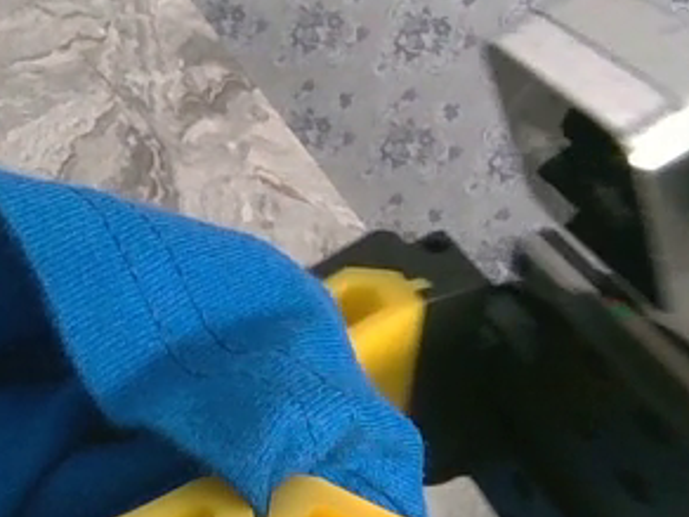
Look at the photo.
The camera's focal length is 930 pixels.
For this image, is the camera closer to the surface at (154, 67) or not, when compared with the surface at (600, 390)? (Y/N) -> N
distance from camera to the surface at (428, 355), in inches? Digits only. -> 7.9
farther from camera: the surface at (130, 298) than the surface at (586, 131)? (Y/N) -> N
